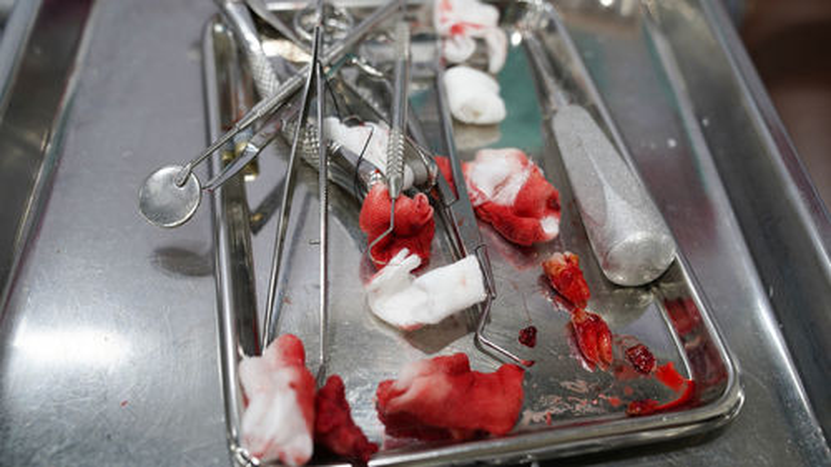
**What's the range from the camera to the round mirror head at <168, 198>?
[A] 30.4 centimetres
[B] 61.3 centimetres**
A

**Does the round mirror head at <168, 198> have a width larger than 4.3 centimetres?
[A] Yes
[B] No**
B

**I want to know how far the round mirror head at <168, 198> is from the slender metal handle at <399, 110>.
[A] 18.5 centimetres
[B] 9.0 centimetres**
B

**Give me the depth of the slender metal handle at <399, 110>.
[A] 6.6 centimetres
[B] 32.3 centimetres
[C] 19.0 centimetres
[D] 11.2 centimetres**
B

